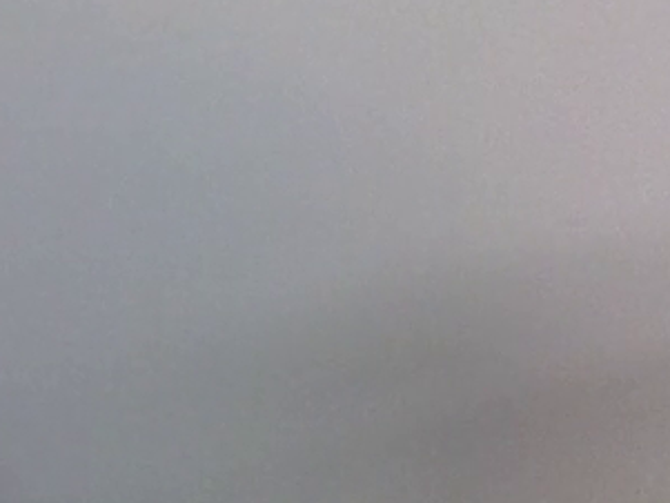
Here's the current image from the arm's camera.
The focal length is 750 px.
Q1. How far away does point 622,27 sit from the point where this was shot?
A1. Approximately 701 mm.

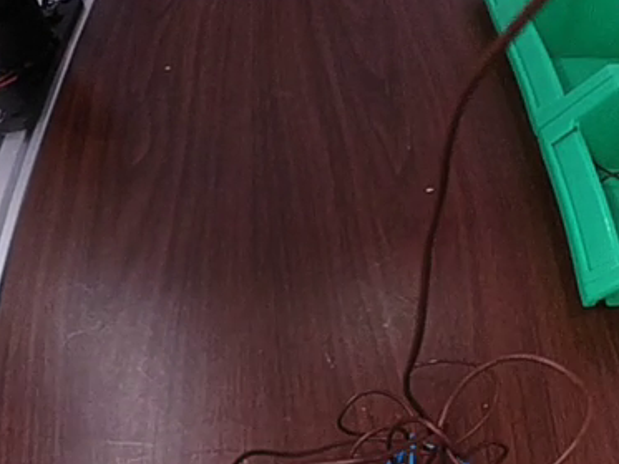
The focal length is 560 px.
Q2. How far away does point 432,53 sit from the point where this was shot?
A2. Approximately 429 mm.

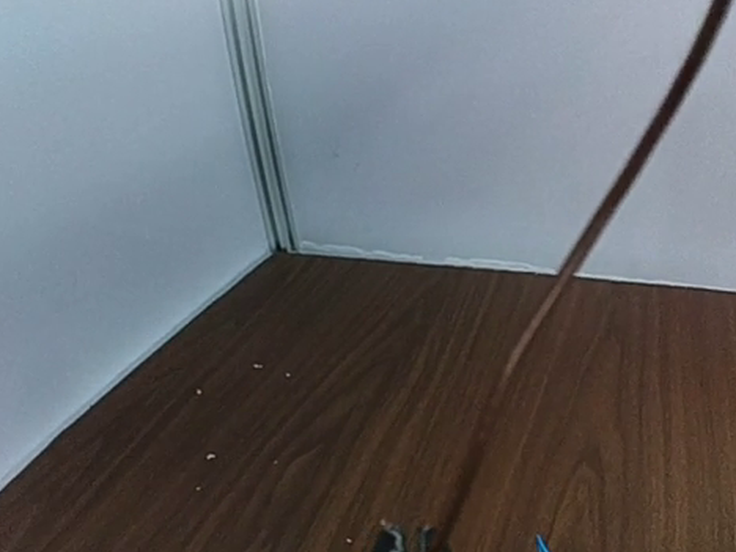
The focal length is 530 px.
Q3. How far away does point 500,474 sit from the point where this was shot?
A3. Approximately 322 mm.

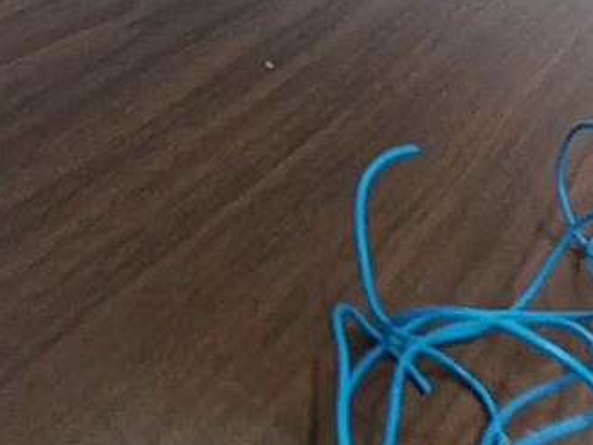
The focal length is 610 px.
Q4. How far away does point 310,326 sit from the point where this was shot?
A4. Approximately 146 mm.

